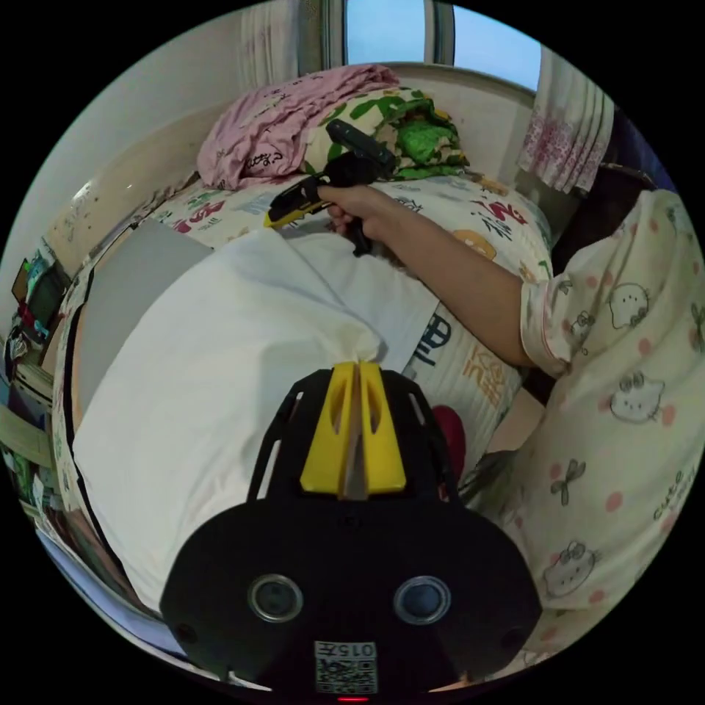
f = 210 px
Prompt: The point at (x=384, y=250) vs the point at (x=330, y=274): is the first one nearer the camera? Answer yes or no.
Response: No.

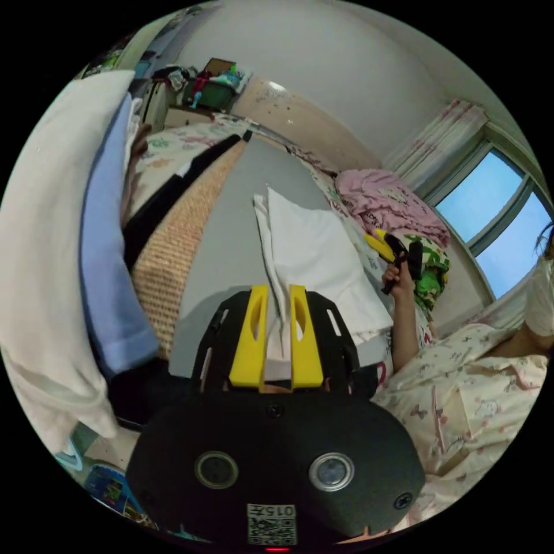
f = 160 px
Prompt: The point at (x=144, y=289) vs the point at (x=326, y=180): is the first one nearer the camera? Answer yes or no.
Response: Yes.

